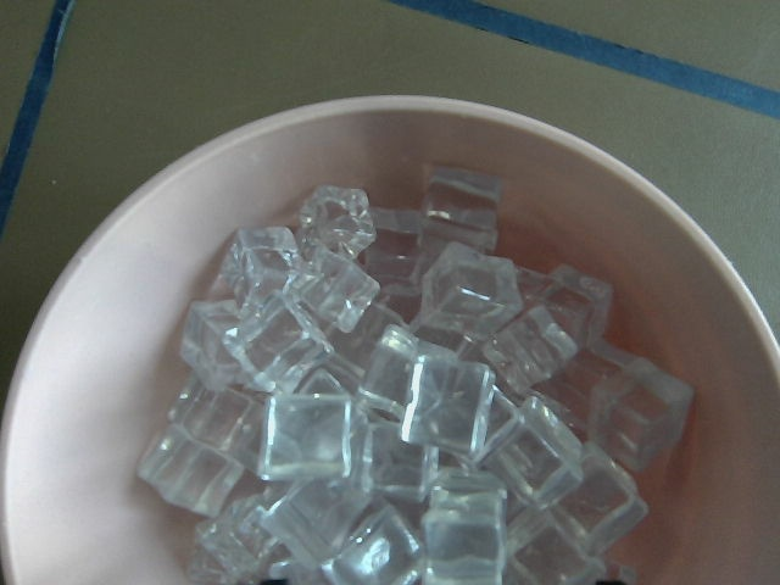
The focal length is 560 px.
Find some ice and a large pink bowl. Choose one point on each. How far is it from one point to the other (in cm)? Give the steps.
Ice: pixel (307, 427), depth ≈ 16.3 cm
Large pink bowl: pixel (99, 378), depth ≈ 16.9 cm
Gap across the image ≈ 6.5 cm
Depth gap = 16.9 − 16.3 = 0.6 cm
Distance = √(gap across the image² + depth gap²) = √(6.5² + 0.6²) = 6.5 cm
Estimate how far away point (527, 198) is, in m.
0.168
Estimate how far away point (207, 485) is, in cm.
18.8
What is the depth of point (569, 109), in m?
0.231
